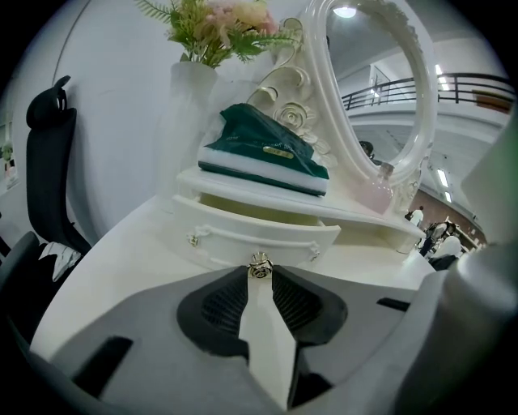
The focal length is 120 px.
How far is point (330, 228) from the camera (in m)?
0.111
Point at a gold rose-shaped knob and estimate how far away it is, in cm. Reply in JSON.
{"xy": [261, 267], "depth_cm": 10.5}
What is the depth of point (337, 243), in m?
0.235
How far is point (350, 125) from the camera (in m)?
0.183
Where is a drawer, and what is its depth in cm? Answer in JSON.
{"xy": [214, 238], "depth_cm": 10.4}
